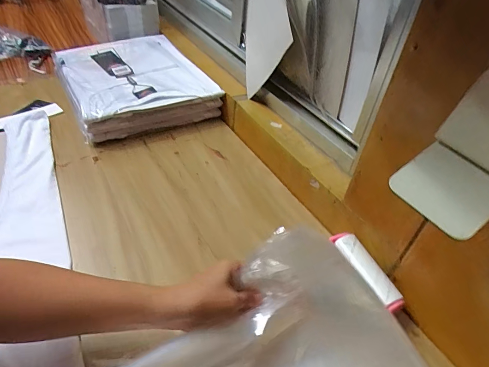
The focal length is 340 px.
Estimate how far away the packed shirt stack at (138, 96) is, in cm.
75.5
